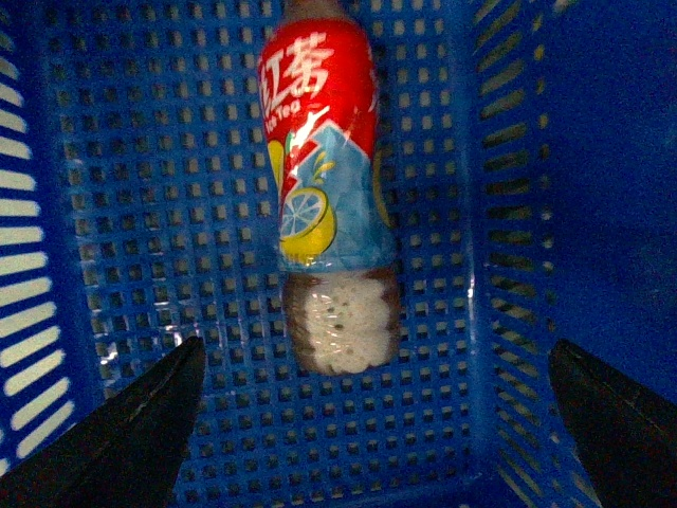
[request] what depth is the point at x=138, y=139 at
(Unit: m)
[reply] 0.240 m.
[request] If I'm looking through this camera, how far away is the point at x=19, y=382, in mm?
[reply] 197 mm.
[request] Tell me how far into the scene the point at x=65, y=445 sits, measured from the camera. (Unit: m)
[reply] 0.066 m.
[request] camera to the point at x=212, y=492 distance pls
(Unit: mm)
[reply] 269 mm.
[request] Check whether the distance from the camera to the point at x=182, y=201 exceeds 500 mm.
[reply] No.
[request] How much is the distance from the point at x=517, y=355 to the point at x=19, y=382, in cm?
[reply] 26.4 cm.
